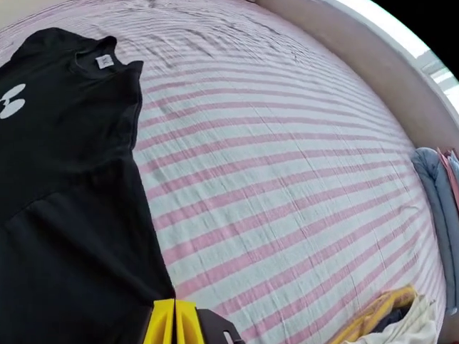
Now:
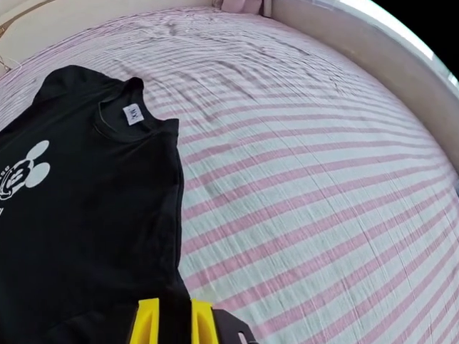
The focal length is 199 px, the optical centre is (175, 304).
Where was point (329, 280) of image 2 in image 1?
[267, 174]
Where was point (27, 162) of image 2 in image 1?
[2, 101]
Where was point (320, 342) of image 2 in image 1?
[264, 220]
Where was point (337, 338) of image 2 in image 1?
[280, 220]
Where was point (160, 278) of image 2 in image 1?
[115, 157]
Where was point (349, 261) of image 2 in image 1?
[286, 166]
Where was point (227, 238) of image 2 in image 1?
[176, 138]
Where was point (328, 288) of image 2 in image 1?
[267, 180]
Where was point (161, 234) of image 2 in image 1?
[120, 133]
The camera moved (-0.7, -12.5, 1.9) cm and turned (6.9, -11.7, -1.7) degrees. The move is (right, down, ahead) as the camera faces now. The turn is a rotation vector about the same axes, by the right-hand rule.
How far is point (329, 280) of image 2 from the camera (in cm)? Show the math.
Same point in image 1: (267, 174)
Lens distortion: too large to triangulate
Estimated depth ≈ 20.5 cm
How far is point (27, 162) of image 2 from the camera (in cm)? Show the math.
Same point in image 1: (2, 101)
Lens distortion: too large to triangulate
Estimated depth ≈ 27.5 cm
